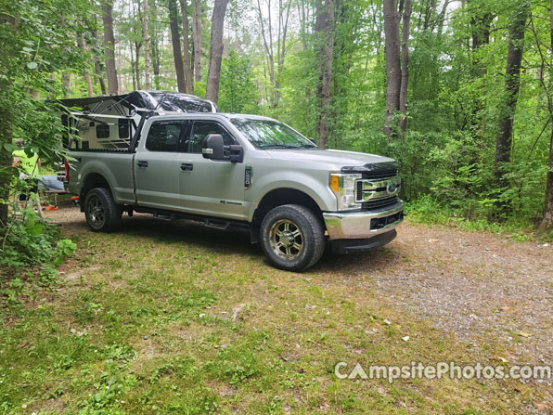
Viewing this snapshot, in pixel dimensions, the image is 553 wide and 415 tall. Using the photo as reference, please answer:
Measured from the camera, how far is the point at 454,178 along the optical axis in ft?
25.2

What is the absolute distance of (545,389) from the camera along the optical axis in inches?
93.4

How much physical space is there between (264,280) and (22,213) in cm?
286

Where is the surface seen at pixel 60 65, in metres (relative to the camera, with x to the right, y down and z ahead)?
(-2.75, -1.81, 4.35)

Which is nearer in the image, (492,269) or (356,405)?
(356,405)

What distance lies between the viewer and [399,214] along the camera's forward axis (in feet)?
16.3

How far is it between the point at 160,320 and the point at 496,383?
2.73m

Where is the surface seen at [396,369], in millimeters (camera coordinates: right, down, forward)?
(883, 1187, 2560)

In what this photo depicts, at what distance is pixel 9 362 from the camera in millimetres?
2544

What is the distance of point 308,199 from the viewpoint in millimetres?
4644

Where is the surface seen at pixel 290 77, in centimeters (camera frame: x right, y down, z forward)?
(53, -487, 1289)

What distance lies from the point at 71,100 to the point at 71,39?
3.66 m

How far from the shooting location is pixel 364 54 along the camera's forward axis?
1206 centimetres

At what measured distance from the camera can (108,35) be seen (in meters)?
14.1

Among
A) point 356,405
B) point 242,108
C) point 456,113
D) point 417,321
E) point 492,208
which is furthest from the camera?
point 242,108

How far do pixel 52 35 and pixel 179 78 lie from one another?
12237 millimetres

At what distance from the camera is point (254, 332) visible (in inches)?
118

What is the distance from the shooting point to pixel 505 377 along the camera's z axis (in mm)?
2497

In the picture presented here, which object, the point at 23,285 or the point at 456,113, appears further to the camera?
the point at 456,113

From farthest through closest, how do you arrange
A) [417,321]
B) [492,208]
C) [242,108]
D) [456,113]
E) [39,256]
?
[242,108], [456,113], [492,208], [39,256], [417,321]

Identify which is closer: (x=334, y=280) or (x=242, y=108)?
(x=334, y=280)

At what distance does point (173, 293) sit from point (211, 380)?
1.57m

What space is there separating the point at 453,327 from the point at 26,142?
4.56 meters
